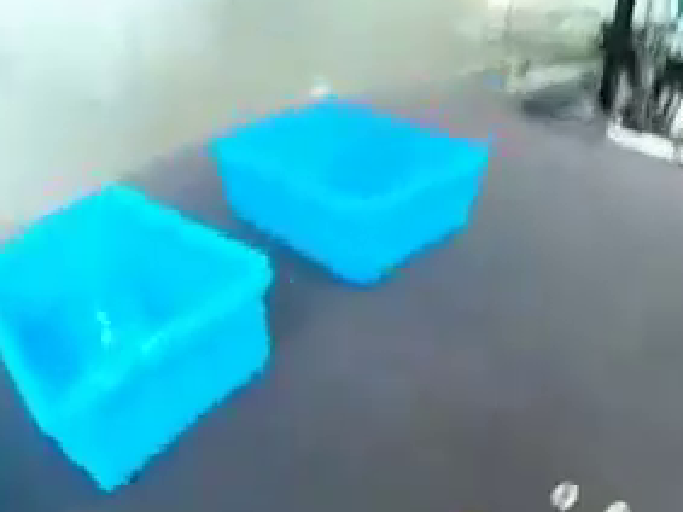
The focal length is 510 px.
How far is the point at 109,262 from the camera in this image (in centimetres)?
31.3

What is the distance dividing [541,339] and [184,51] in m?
0.449

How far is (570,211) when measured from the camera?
0.392 m

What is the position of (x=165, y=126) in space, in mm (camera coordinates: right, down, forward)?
(-195, -137, 519)

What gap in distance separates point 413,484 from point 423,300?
125mm

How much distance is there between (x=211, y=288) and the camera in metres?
0.252

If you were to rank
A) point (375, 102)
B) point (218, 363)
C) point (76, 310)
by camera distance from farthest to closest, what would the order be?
1. point (375, 102)
2. point (76, 310)
3. point (218, 363)

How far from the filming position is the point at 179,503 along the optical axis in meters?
0.192

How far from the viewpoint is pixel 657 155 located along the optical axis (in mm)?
507

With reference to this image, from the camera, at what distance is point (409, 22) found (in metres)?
0.711

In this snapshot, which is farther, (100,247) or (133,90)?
(133,90)

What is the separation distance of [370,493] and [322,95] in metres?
0.563

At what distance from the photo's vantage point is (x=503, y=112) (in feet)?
2.104

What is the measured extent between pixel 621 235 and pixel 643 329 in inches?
4.78

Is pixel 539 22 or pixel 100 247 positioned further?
pixel 539 22

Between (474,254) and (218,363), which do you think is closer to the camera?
(218,363)

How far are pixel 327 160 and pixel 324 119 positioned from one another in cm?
3.5

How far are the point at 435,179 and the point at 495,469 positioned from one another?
0.179m

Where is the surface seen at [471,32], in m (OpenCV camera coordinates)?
(0.202, -0.394, 0.822)

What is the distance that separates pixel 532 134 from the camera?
564 millimetres

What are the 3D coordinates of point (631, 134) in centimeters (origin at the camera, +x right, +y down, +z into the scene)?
(33.4, -15.6, 53.3)

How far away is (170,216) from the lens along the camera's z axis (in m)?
0.279

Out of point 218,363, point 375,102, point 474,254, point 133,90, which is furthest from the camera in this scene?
point 375,102
